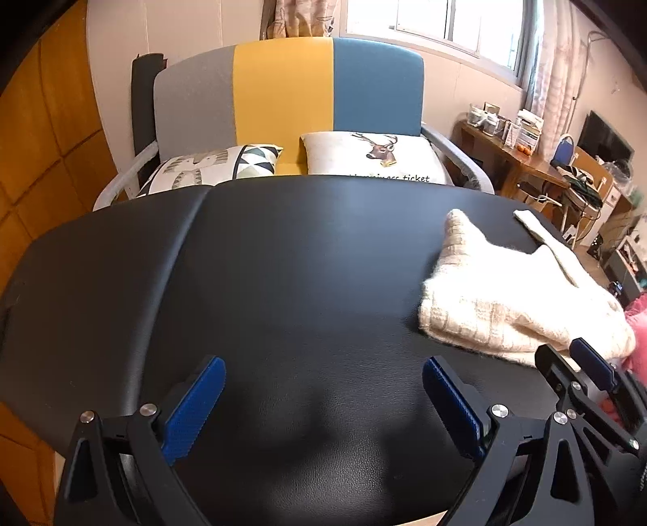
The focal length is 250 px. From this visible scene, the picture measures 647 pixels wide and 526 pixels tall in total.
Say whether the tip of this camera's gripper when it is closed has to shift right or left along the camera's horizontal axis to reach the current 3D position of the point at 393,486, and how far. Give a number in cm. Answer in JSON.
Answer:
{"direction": "right", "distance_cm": 6.6}

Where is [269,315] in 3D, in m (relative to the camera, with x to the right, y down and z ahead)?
(-0.061, 0.038, 0.281)

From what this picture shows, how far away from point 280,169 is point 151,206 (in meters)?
0.57

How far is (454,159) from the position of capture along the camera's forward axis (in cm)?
69.5

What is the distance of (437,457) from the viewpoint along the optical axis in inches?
7.09

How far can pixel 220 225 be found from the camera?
38.4cm

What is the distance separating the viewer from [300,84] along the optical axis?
2.343 feet

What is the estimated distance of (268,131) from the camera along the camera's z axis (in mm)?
828

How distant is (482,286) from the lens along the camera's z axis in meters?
0.26

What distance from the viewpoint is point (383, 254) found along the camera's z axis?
13.61 inches

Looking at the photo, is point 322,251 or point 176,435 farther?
point 322,251

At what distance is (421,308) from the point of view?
0.829ft

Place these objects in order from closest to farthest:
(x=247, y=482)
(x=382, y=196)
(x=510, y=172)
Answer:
(x=247, y=482), (x=382, y=196), (x=510, y=172)

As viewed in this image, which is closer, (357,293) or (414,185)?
(357,293)

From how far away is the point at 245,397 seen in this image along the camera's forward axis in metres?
0.22

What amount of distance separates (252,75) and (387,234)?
0.85 meters

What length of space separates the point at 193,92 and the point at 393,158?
0.83m

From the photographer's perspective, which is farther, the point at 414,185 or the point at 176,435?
the point at 414,185

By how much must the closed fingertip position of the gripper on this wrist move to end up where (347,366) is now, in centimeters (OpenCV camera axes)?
(2.6, 5.1, 11.5)

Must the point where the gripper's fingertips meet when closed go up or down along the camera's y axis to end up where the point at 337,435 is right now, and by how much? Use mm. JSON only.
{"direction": "down", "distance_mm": 107}

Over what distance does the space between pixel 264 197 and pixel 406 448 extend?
17.39 inches

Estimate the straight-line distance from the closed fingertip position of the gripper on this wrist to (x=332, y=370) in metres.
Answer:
0.12

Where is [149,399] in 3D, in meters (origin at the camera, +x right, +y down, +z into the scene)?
(-0.194, 0.130, 0.206)

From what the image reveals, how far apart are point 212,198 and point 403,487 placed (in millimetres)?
538

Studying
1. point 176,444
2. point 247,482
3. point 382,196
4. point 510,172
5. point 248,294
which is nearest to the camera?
point 176,444

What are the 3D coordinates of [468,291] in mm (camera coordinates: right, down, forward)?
(170, 9, 256)

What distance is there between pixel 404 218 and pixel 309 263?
0.636 feet
